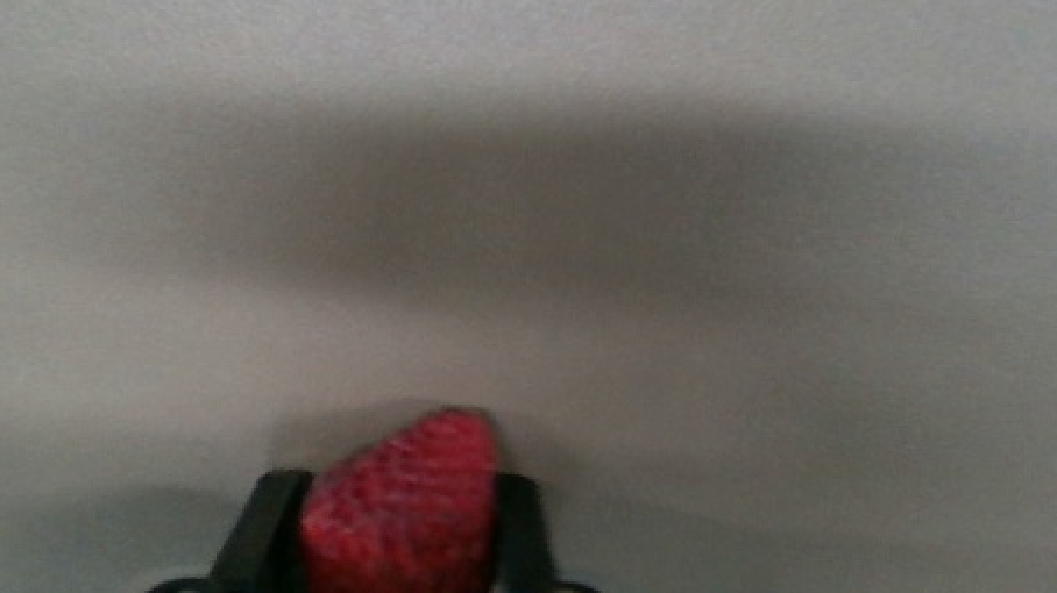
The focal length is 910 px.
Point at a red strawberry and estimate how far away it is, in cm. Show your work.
Pixel: (399, 522)
Edges: (301, 533), (492, 533)
Apparent span = 492 - 301 = 191 px
Physical span ≈ 2.9 cm
Depth = focal length × physical span / apparent span = 910 × 2.9 / 191 = 13.8 cm
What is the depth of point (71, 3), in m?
0.136
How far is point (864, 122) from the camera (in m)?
0.135
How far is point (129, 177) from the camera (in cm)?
14.2
